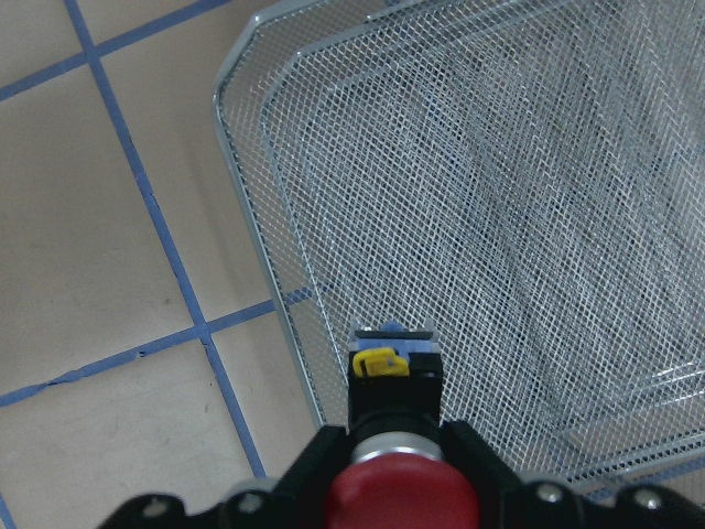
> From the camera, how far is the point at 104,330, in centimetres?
42.7 centimetres
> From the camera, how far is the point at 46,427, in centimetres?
44.0 centimetres
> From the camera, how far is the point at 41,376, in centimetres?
43.5 centimetres
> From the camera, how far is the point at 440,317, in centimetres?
37.9 centimetres
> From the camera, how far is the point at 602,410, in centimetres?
37.5 centimetres
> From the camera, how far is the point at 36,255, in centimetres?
42.4 centimetres
